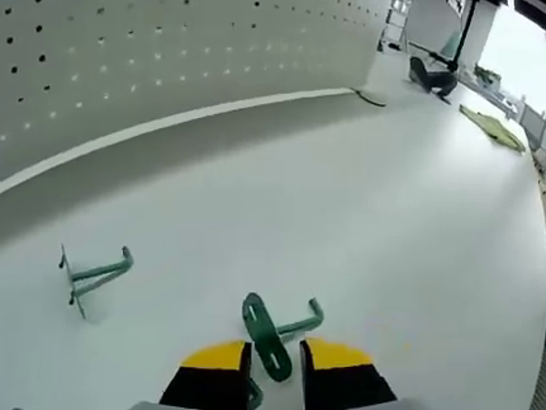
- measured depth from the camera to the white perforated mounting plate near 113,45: 16 cm
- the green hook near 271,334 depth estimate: 11 cm
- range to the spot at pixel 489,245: 21 cm
